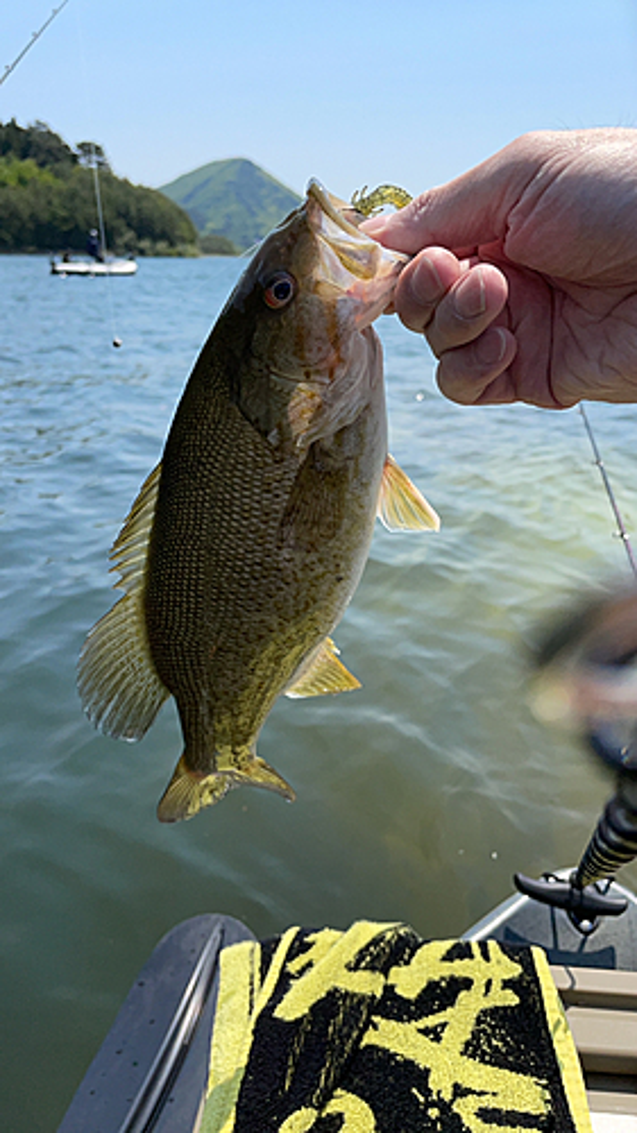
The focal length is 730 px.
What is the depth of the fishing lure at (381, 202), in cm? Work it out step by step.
Opposite edges: (351, 205), (407, 191)
True size ≈ 2.2 cm
Size in the image = sqrt((407 - 351)^2 + (205 - 191)^2) = 58 px
Depth = focal length * true size / size in the image = 730 * 2.2 / 58 = 27.7 cm
